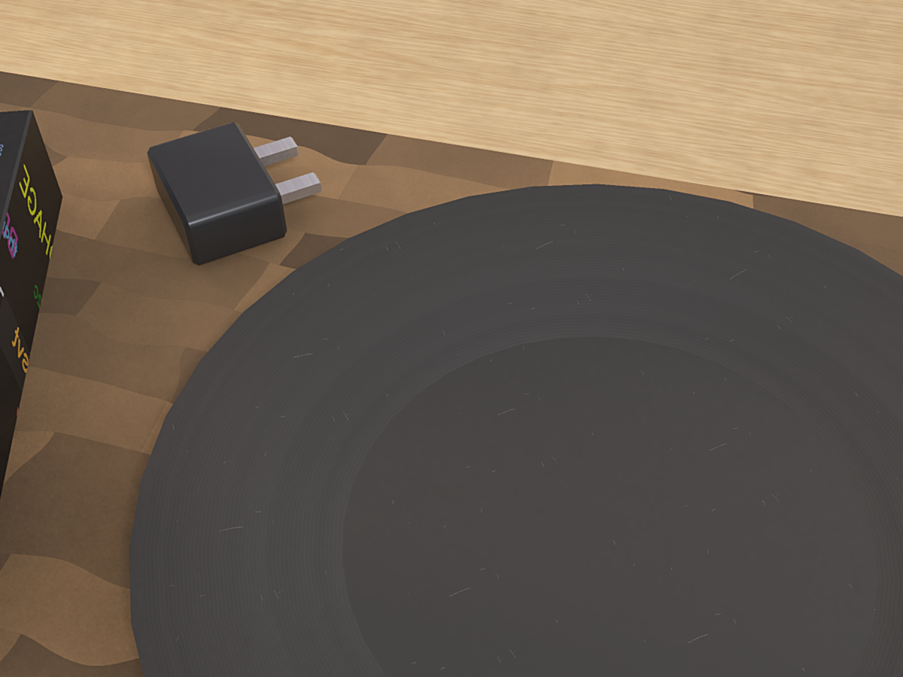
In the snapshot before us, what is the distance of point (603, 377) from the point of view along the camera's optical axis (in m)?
0.352

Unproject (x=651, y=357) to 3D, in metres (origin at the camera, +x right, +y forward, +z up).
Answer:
(0.060, 0.357, -0.006)

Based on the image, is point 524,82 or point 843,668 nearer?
point 843,668

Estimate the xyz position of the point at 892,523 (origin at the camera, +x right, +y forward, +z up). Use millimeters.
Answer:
(117, 313, -49)

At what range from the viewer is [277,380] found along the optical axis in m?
0.340

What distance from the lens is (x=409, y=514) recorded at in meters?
0.321

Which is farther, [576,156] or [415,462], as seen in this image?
[576,156]

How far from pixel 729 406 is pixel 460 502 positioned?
0.278 ft

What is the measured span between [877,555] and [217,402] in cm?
18.2

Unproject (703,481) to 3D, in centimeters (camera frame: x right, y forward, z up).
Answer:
(6.9, 32.6, -3.9)

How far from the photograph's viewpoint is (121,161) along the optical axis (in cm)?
43.2

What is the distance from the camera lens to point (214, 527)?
0.306m

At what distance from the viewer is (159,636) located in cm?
28.0

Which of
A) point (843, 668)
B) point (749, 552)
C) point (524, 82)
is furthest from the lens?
point (524, 82)

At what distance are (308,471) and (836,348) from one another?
0.158 metres

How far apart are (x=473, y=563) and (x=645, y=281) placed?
111 mm

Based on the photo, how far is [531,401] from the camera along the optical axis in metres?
0.346

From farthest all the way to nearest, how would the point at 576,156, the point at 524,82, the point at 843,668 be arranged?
the point at 524,82 > the point at 576,156 > the point at 843,668

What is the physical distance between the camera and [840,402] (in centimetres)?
33.9

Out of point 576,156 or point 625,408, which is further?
point 576,156

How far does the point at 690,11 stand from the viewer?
1.580 meters

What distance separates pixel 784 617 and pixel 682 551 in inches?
1.19

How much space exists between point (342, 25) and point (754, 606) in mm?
1382
